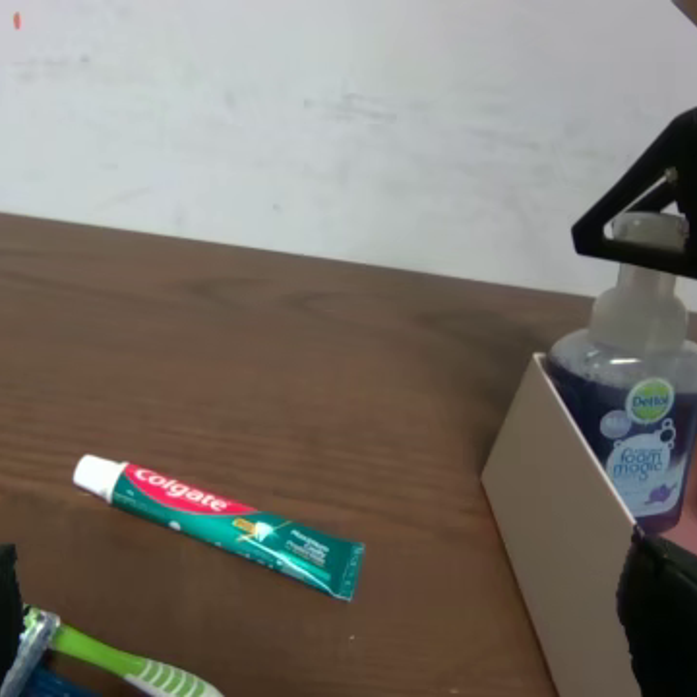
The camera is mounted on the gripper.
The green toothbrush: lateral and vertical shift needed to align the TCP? Left by 6.4 centimeters, down by 14.1 centimeters.
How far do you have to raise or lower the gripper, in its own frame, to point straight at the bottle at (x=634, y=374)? Down by 6.6 centimeters.
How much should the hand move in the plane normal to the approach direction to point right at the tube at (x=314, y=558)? Right by 0.3 centimeters, down by 14.7 centimeters.
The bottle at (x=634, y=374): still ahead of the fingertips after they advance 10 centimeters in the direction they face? Yes.
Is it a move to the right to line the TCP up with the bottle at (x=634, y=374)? Yes.
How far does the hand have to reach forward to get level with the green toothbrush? 9.0 centimeters.
